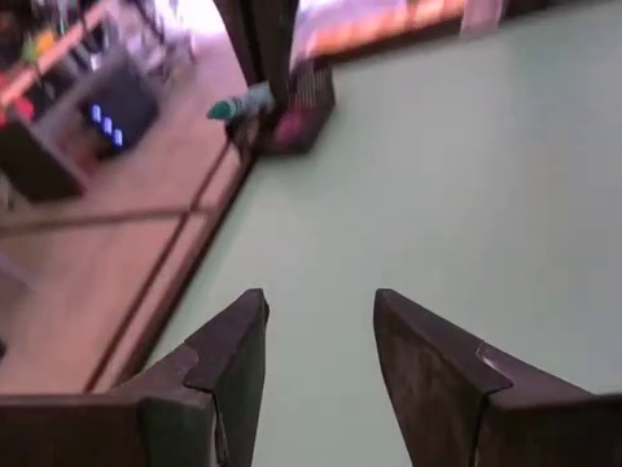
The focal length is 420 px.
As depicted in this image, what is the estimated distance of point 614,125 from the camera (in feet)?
1.314

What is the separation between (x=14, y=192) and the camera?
3.347 m

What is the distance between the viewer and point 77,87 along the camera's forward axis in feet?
10.208

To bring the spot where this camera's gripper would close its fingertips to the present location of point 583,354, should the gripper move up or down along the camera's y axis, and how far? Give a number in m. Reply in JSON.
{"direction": "down", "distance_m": 0.062}

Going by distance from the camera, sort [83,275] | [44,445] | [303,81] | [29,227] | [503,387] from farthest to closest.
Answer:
[29,227]
[83,275]
[303,81]
[503,387]
[44,445]

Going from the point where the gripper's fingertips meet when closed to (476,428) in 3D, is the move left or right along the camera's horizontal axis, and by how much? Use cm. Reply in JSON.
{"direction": "right", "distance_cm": 2.2}

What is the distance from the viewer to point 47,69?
9.932 ft

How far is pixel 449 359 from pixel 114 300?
7.205ft

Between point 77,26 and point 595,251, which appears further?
point 77,26

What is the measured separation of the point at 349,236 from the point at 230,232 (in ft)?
0.613

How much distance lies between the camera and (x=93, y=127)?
326.2 centimetres

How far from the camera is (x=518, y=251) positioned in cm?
36.5

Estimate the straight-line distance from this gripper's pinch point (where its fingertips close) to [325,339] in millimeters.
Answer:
296

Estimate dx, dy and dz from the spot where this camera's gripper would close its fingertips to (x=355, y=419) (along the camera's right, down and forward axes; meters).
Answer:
(0.033, 0.129, 0.227)

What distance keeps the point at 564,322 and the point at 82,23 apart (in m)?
3.871

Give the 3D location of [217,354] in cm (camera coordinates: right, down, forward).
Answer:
(-1.6, 2.0, 6.9)

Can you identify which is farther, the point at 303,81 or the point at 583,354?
the point at 303,81

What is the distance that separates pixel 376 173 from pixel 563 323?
0.859ft

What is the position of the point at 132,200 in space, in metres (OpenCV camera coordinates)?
(-1.161, -0.215, 2.651)

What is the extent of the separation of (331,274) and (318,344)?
0.079 m

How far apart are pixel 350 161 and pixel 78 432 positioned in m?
0.529

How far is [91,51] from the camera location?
3267mm

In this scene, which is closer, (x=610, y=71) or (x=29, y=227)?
(x=610, y=71)

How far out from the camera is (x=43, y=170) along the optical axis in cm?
305.8

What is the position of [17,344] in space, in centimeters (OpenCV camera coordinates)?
(-161.6, 61.0, 217.3)

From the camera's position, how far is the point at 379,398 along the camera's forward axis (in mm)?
338

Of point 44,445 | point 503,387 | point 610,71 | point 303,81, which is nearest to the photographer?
point 44,445
